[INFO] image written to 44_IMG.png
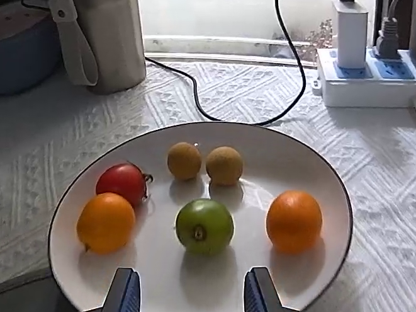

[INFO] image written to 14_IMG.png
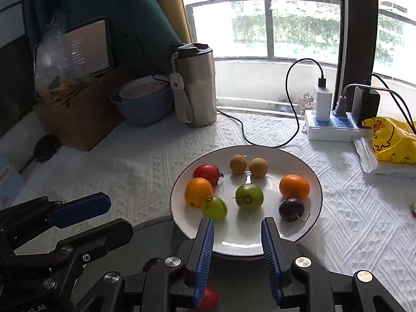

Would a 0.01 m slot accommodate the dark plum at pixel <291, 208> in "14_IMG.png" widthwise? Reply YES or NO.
NO.
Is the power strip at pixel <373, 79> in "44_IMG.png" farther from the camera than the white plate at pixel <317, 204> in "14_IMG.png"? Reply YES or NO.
YES.
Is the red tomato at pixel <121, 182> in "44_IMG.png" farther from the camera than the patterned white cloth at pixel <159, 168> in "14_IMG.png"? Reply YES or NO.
NO.
